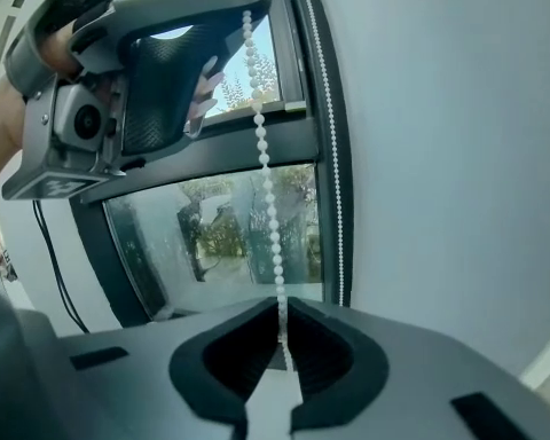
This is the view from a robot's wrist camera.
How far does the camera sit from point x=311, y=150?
Maybe 26.0 cm.
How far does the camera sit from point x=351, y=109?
Maybe 18.8 cm.
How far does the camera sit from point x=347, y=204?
Maybe 22.3 cm.
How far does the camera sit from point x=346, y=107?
Maybe 18.9 cm.
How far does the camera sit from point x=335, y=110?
Maybe 18.8 cm.
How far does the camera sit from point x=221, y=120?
Maybe 25.3 cm.
